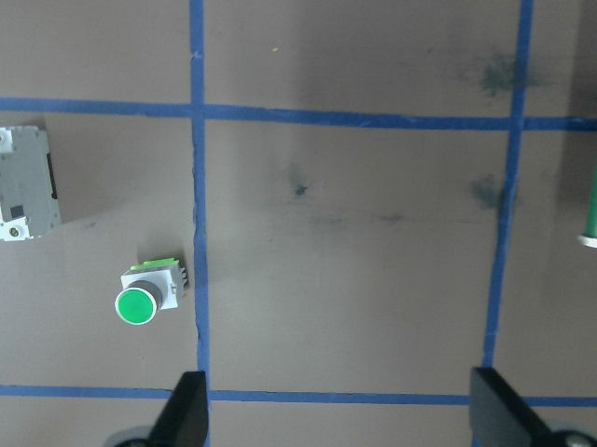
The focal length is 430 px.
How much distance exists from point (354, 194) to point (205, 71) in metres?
0.15

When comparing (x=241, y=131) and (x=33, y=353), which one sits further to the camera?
(x=33, y=353)

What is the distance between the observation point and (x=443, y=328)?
362 millimetres

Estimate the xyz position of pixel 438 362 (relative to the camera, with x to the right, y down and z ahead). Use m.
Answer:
(0.115, 0.121, 0.368)

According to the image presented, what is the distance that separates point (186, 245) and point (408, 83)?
21.3 centimetres

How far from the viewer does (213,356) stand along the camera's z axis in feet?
1.19

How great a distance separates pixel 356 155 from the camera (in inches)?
13.11

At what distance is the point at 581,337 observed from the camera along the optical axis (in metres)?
0.36

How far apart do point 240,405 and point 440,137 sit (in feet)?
0.92

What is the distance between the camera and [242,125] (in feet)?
1.07

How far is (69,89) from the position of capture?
320 mm

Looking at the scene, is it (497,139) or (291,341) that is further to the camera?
(291,341)

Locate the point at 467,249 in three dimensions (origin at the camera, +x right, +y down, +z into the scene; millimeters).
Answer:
(133, 23, 349)

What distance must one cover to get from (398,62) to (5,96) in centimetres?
29.5

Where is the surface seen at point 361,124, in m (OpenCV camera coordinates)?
(0.044, -0.074, 0.328)

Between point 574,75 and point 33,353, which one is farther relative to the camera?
point 33,353

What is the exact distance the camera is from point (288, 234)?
34.4 centimetres

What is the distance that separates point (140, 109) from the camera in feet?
1.06

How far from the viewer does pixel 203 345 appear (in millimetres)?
362

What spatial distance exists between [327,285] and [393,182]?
9.9 cm

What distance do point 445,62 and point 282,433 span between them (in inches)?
13.18
